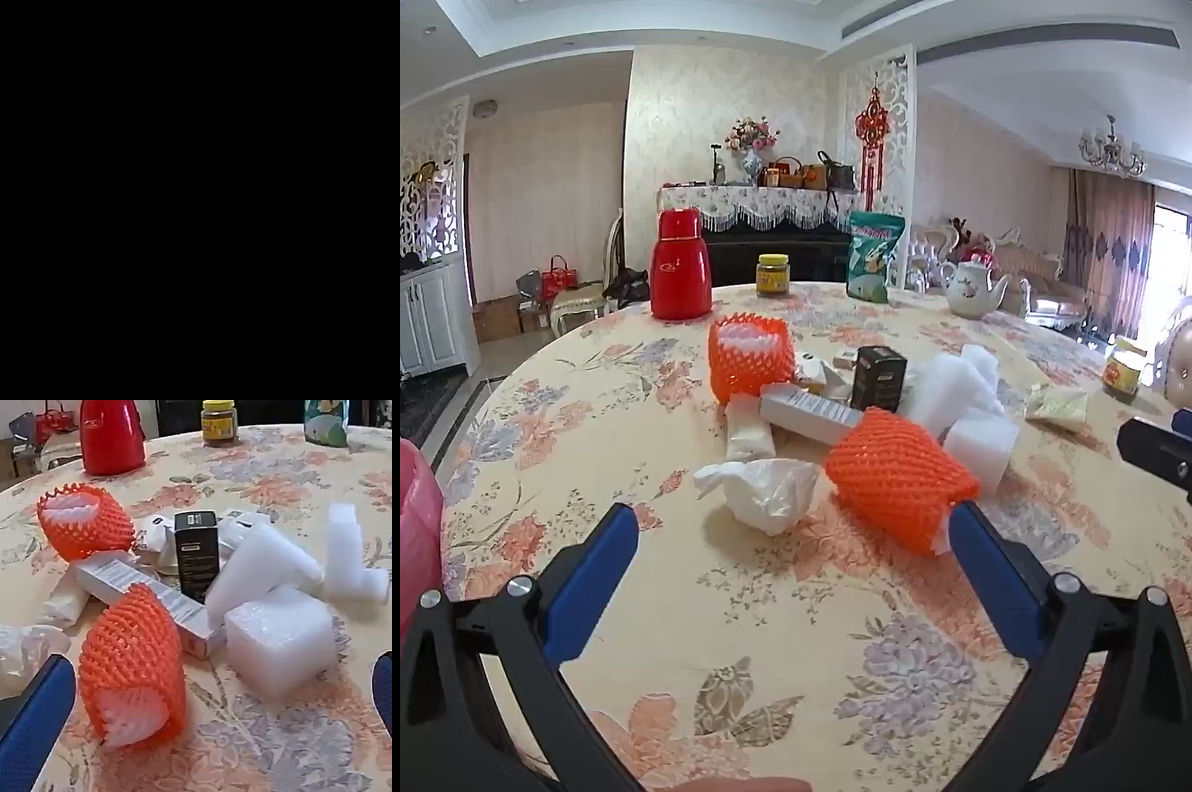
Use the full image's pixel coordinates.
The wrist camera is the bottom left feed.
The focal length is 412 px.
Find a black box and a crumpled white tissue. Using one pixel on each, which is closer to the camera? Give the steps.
Black box: at (196, 555), depth ~ 37.1 cm
Crumpled white tissue: at (18, 647), depth ~ 28.2 cm
Compare the depths: 28.2 < 37.1
Closer: crumpled white tissue
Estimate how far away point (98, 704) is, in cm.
21.8
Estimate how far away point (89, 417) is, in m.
0.786
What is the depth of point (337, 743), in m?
0.245
